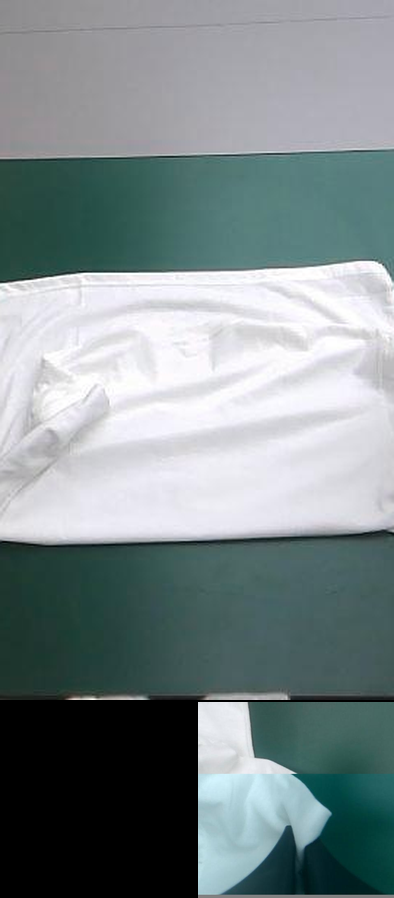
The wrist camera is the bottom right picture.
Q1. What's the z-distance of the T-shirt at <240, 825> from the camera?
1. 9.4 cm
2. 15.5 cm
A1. 2.

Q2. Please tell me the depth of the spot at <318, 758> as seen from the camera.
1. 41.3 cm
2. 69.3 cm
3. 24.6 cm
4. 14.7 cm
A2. 4.

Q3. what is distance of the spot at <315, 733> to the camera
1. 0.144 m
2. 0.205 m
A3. 1.

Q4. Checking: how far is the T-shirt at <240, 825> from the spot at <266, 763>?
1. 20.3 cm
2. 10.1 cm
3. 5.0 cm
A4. 3.

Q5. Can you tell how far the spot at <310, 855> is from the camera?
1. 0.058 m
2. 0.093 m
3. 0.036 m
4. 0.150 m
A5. 2.

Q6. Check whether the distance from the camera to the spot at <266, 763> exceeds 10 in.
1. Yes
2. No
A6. 2.

